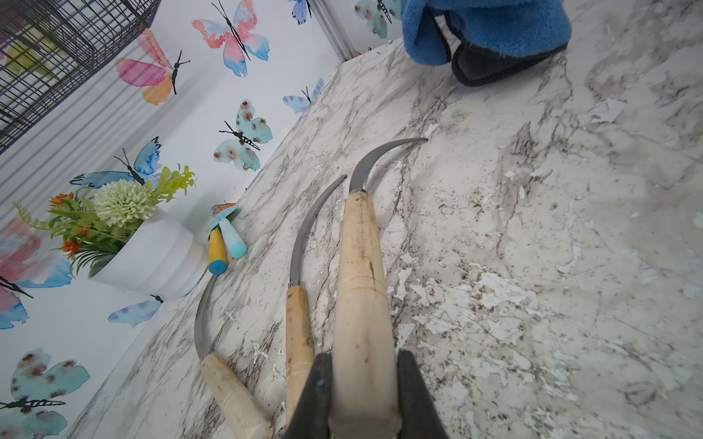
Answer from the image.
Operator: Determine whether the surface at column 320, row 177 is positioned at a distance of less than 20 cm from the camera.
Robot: no
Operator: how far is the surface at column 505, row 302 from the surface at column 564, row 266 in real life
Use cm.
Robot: 4.1 cm
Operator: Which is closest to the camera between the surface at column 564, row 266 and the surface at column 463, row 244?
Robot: the surface at column 564, row 266
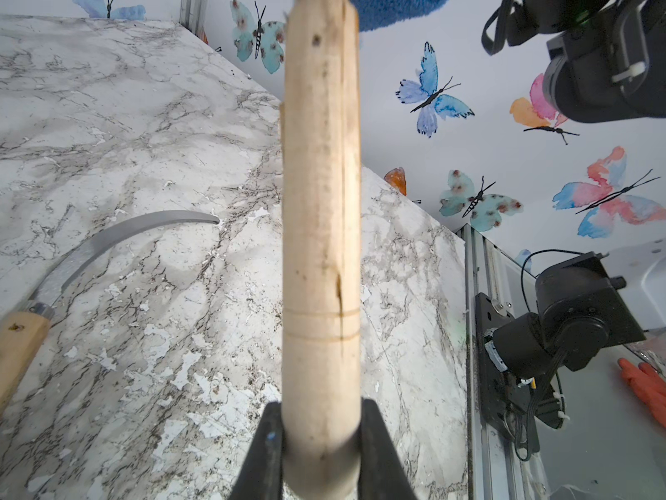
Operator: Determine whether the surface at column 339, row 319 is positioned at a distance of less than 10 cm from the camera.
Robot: yes
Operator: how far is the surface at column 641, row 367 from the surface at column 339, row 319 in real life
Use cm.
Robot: 79.2 cm
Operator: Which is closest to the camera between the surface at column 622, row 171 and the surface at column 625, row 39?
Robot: the surface at column 625, row 39
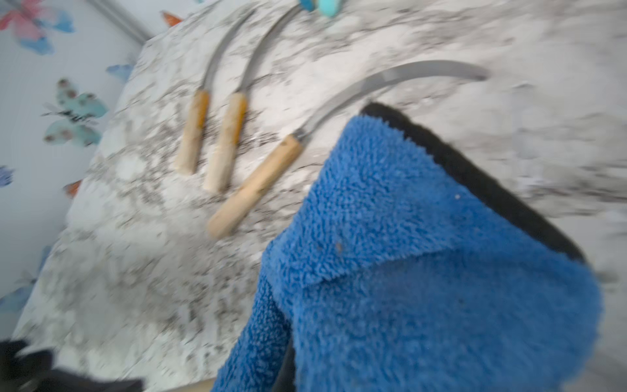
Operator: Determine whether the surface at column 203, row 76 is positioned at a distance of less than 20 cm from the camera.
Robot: no
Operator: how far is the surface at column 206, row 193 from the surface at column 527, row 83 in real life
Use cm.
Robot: 32.5 cm
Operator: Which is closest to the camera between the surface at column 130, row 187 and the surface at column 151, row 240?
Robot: the surface at column 151, row 240
